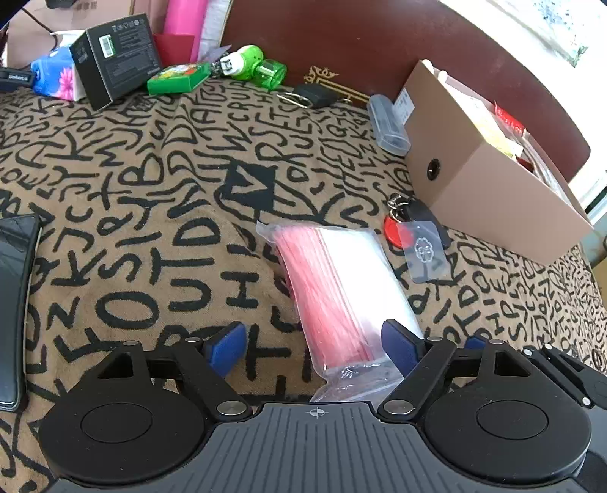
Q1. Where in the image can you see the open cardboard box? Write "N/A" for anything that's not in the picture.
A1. column 493, row 190

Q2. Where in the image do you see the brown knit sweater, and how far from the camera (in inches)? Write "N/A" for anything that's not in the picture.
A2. N/A

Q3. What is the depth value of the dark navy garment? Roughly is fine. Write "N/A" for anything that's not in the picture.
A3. N/A

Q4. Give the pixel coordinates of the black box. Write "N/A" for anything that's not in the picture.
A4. column 114, row 57

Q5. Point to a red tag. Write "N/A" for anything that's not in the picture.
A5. column 393, row 233

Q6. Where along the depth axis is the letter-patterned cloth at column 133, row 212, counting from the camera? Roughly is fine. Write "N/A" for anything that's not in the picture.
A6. approximately 7in

